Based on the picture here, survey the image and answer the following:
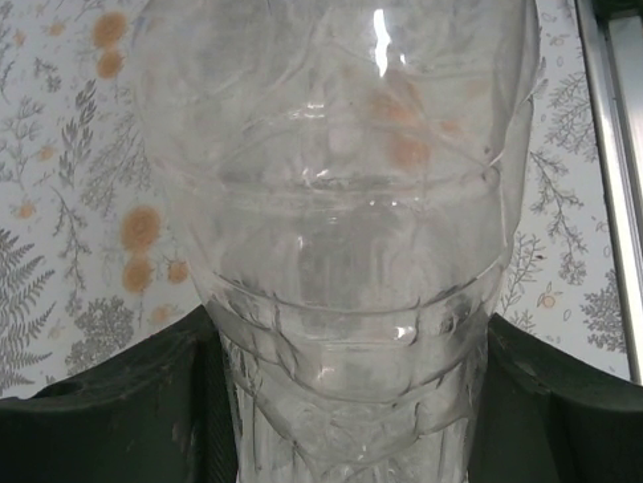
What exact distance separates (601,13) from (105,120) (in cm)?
43.5

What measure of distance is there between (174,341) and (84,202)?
1.405 ft

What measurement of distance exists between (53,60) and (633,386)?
1.952ft

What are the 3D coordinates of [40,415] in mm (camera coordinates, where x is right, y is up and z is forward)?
(-27, -17, 51)

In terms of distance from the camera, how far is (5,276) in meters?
0.491

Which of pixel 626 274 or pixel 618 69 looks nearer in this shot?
pixel 626 274

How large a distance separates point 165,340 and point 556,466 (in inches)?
2.81

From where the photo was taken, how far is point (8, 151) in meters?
0.524

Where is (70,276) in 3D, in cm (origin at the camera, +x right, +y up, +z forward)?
(-22.1, -3.1, 46.9)

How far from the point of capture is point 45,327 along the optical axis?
465 mm

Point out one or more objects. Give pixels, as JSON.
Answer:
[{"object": "clear bottle", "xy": [337, 173]}]

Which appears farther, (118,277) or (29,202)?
(29,202)

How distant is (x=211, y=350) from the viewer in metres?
0.104

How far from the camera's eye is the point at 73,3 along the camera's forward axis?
0.543 metres

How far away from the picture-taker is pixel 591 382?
0.251 ft

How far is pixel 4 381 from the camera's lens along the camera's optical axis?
0.466m

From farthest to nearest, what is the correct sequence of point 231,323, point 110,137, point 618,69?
point 110,137 > point 618,69 > point 231,323

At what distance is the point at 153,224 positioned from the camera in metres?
0.455
